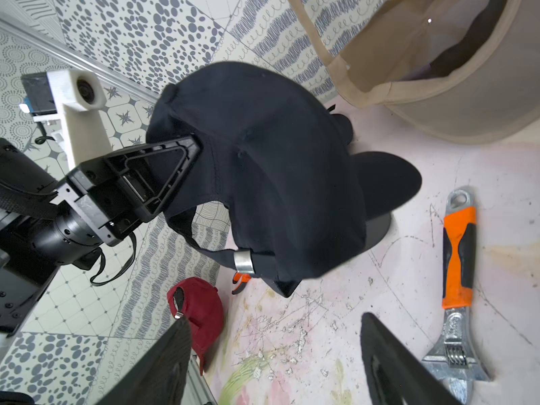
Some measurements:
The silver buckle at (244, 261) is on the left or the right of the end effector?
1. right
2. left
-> 2.
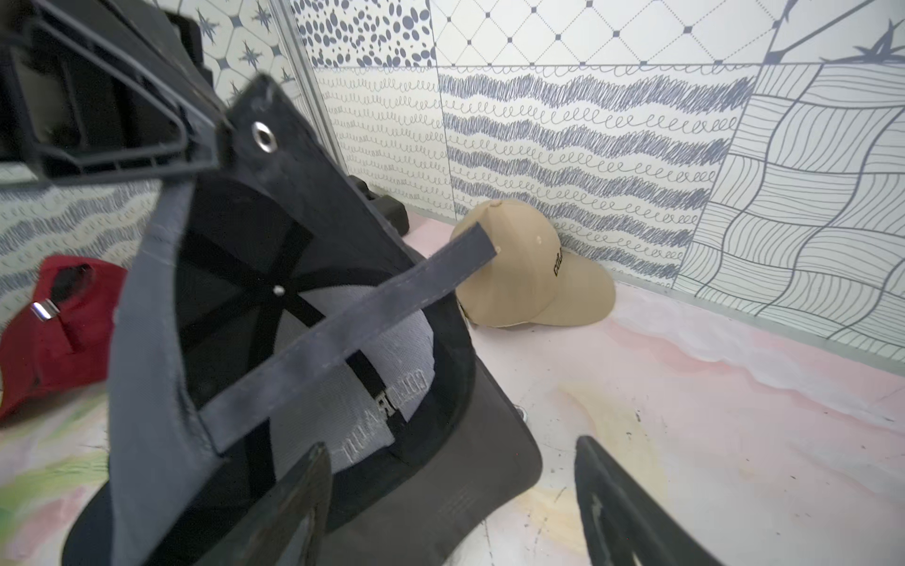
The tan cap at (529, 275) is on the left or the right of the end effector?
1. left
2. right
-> 2.
